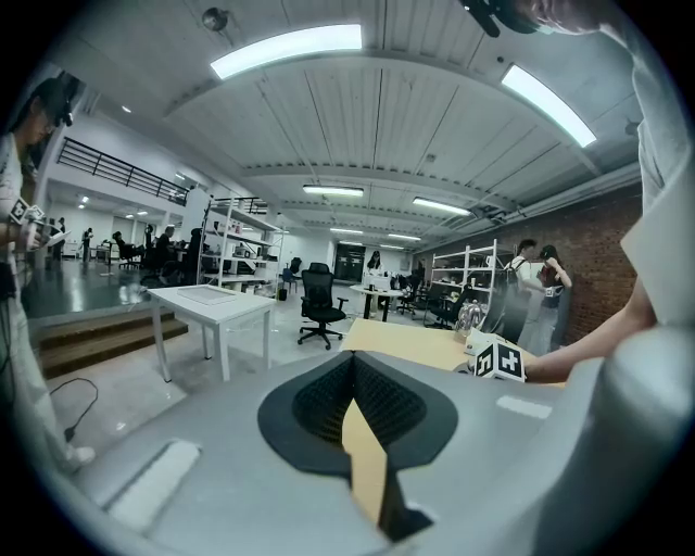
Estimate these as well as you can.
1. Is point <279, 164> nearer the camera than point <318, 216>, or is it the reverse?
point <279, 164>
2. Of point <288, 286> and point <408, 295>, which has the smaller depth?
point <408, 295>
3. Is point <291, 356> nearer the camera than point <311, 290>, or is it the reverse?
point <291, 356>
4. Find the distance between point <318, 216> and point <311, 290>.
around 3.23 meters
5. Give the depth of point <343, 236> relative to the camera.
around 5.20 meters
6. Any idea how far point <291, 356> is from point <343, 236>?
around 4.12 meters
